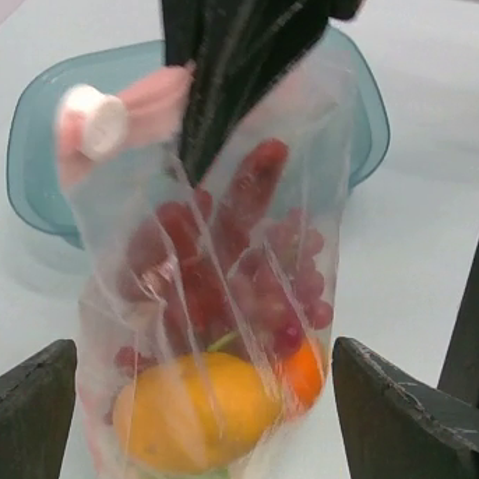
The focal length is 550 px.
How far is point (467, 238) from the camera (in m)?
0.517
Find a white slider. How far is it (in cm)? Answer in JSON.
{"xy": [104, 131], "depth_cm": 13.7}
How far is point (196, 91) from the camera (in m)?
0.169
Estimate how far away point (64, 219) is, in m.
0.555
